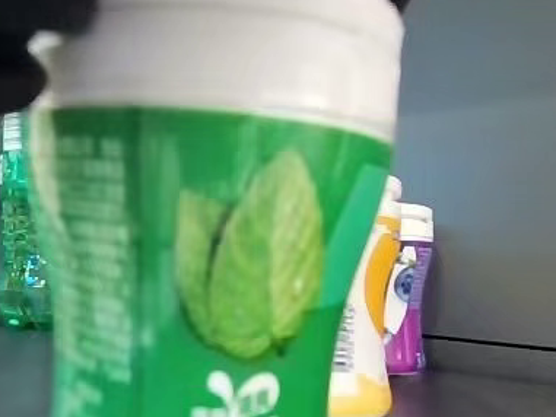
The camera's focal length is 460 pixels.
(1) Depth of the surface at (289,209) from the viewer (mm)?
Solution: 57 mm, roughly.
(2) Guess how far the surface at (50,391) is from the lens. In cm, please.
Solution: 15.9 cm, roughly.
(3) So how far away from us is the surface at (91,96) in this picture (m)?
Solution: The camera is 0.052 m from the surface at (91,96).
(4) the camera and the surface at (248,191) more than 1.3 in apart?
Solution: Yep
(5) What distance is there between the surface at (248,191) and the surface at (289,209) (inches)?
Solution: 0.2 in or so.
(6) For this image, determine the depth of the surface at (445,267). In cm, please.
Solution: Depth: 30.0 cm.
